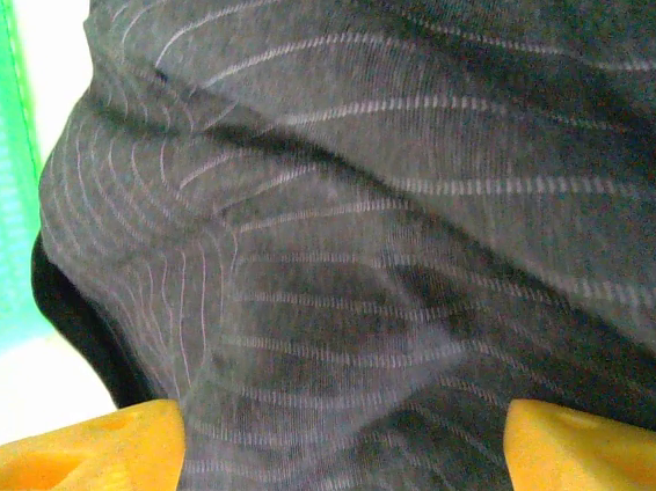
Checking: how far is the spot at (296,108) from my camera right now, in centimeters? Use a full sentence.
The depth of the spot at (296,108) is 8.9 centimeters.

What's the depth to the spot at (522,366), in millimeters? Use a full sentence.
The spot at (522,366) lies at roughly 88 millimeters from the camera.

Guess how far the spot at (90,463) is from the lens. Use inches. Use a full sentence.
The estimated depth of the spot at (90,463) from the camera is 2.6 inches.

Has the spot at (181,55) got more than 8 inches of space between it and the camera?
no

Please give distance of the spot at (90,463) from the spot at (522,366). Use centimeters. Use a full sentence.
The spot at (522,366) lies at a distance from the spot at (90,463) of about 7.6 centimeters.

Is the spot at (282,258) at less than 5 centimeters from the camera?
no

